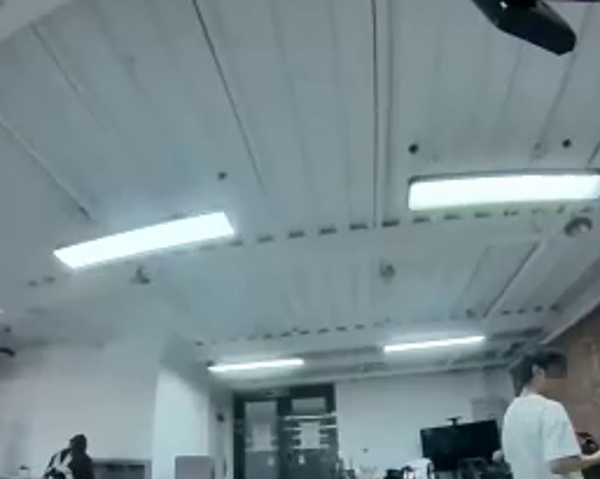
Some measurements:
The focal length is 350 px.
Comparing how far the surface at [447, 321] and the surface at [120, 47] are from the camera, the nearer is the surface at [120, 47].
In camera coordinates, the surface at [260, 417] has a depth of 17 ft.
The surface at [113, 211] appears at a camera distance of 8 ft.
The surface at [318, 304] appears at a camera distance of 13 ft.
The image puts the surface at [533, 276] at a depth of 11 ft.
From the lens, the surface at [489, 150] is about 7 ft away.
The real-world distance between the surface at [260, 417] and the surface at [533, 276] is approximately 14 ft.
